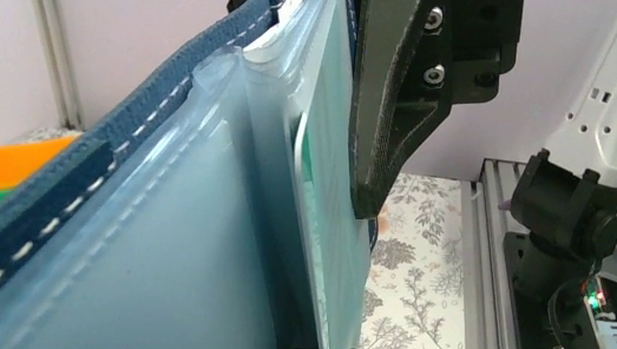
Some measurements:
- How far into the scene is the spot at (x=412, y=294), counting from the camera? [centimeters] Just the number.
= 52.4
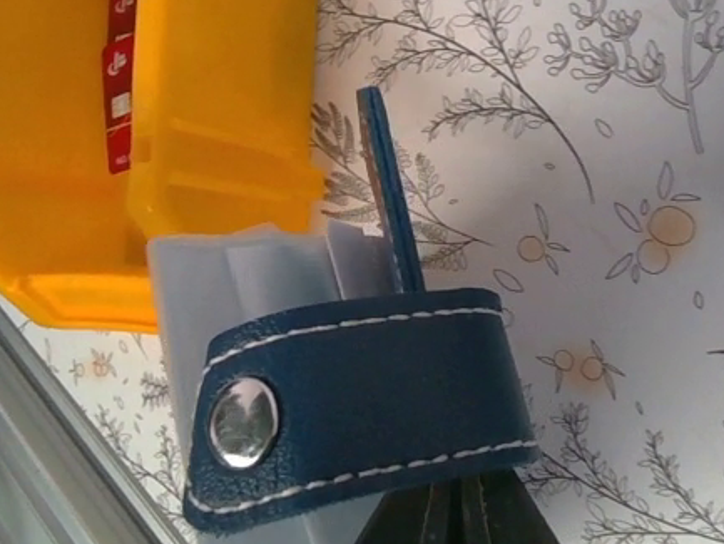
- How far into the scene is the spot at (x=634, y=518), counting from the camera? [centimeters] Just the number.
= 19.5
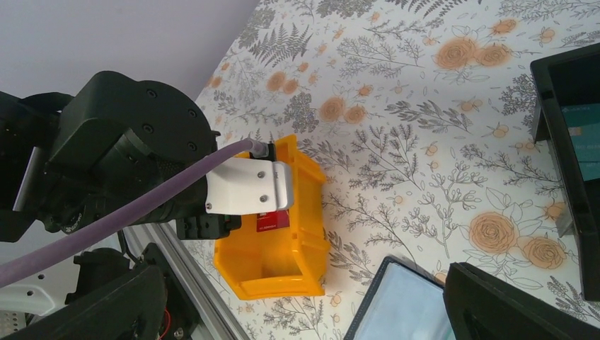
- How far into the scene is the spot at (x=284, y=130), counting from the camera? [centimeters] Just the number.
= 48.6
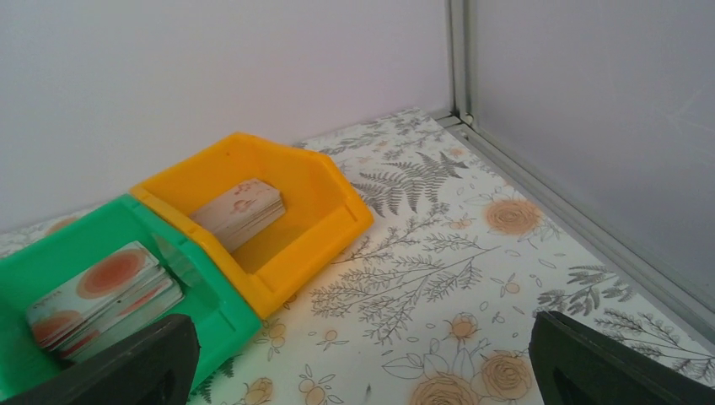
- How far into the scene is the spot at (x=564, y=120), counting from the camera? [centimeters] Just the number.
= 34.4
